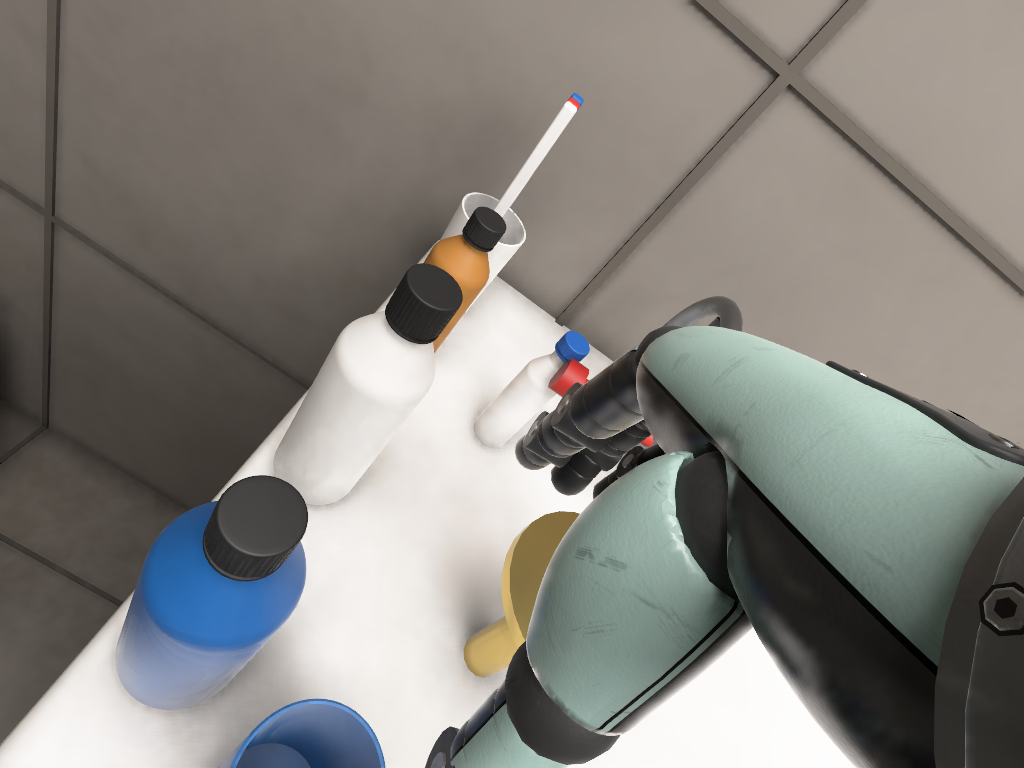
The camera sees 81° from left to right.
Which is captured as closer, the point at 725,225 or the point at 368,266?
the point at 725,225

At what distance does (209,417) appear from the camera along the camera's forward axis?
0.975m

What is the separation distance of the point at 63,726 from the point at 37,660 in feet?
3.030

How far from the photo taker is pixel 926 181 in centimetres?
48.1

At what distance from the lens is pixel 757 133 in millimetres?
494

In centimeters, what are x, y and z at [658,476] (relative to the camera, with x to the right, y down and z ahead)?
(2.2, 1.4, 9.0)

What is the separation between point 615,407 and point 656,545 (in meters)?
0.072

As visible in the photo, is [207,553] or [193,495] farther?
[193,495]

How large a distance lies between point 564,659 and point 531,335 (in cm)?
53.7

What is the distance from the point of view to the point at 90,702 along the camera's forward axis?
0.925 feet

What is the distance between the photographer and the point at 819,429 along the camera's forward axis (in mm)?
75

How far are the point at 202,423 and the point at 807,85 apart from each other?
3.137 ft

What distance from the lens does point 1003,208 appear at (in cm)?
47.7

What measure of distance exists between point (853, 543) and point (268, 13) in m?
0.655

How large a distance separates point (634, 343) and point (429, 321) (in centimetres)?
41.0

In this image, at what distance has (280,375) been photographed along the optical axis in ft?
2.818

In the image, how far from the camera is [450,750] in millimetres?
121

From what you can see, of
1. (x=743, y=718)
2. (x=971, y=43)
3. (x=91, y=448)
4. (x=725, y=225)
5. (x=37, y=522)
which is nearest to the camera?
(x=971, y=43)

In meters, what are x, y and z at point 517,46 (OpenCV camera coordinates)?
(0.005, -0.285, 0.506)

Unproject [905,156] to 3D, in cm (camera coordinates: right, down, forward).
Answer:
(31.1, -18.0, 47.5)

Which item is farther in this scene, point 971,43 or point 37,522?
point 37,522

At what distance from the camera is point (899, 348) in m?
0.573

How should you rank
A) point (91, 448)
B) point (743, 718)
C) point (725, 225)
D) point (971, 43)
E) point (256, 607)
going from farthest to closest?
point (91, 448) → point (725, 225) → point (743, 718) → point (971, 43) → point (256, 607)
